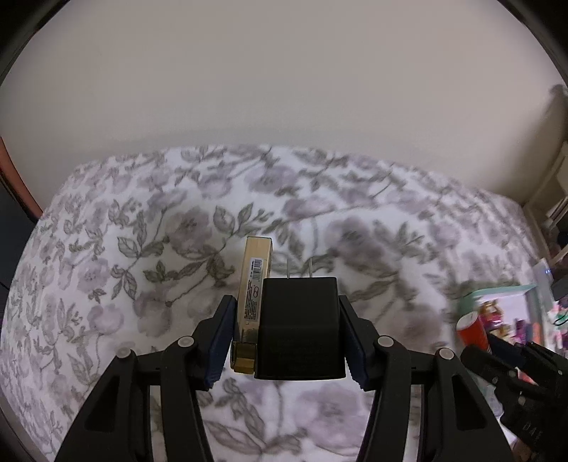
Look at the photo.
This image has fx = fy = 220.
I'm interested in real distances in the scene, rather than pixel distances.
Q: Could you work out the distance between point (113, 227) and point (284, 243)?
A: about 0.272 meters
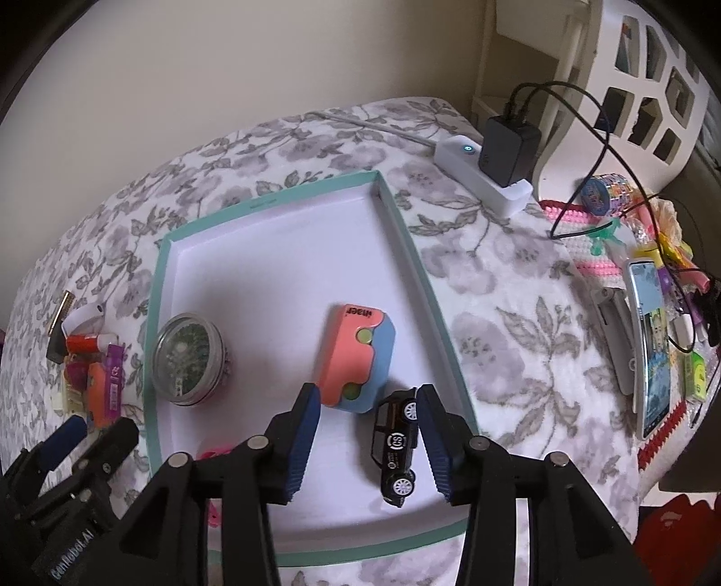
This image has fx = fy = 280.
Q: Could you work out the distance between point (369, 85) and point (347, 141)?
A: about 0.178 meters
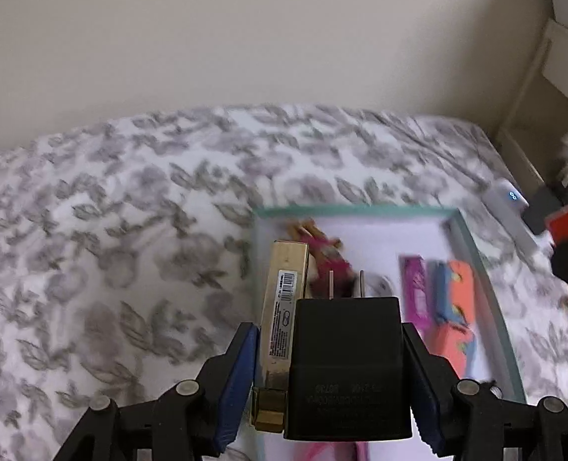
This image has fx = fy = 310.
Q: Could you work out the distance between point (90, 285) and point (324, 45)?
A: about 0.467 meters
